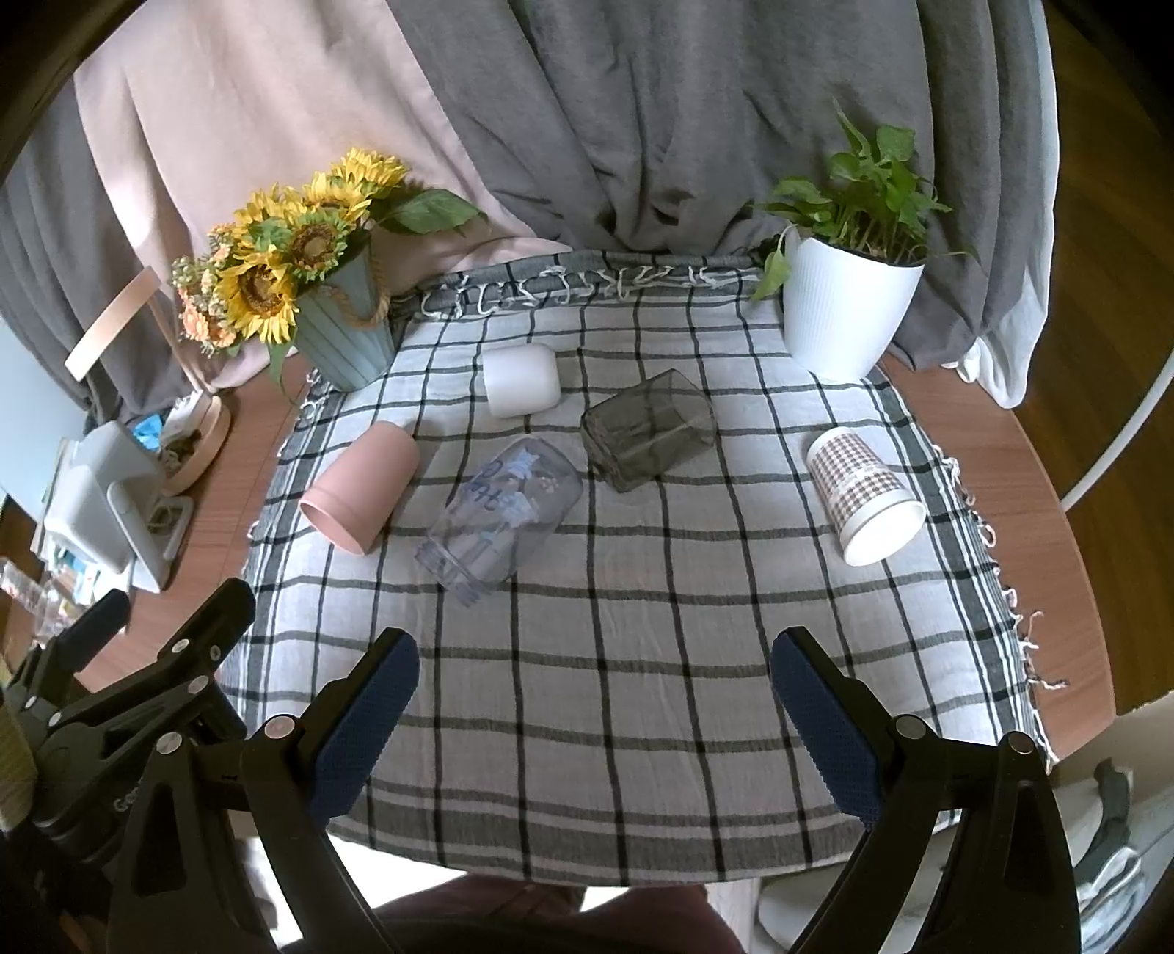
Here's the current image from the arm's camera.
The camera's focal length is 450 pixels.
How far does the checked cloth near [593, 726] sit from the pink cup near [348, 505]?
Answer: ~0.246 metres
How wide does the hand have to open to take the white cup near [523, 372]?
Answer: ~0.064 metres
